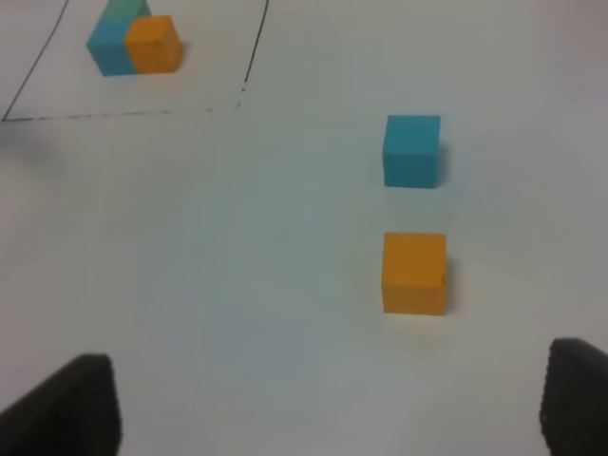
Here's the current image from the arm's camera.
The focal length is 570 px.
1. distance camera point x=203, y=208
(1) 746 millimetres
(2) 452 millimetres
(2)
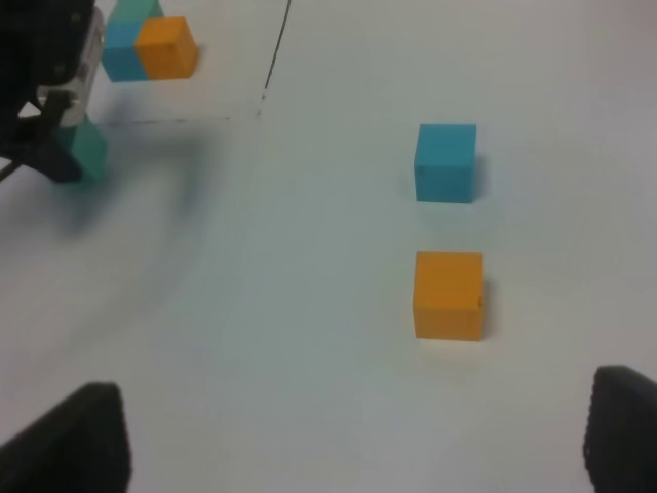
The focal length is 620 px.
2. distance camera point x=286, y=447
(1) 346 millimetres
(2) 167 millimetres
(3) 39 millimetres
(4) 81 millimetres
(1)
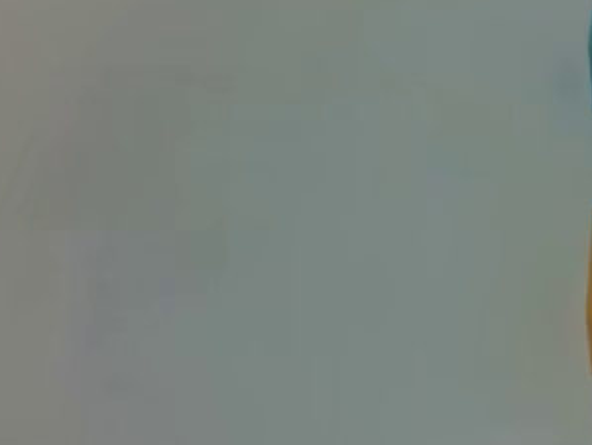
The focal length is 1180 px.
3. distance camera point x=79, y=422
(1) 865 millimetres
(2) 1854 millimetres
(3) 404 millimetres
(3)
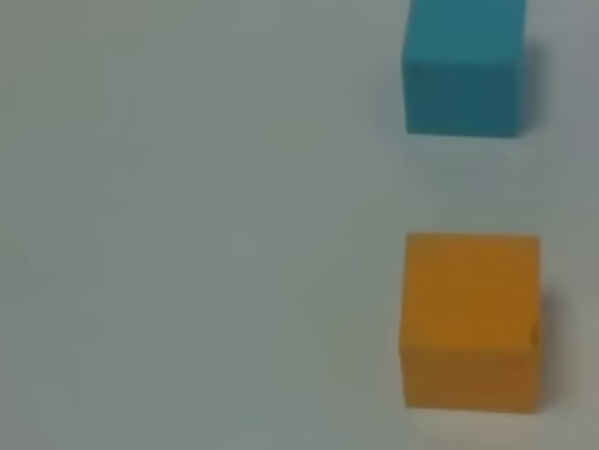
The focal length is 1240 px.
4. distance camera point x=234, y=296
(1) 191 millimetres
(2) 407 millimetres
(2)
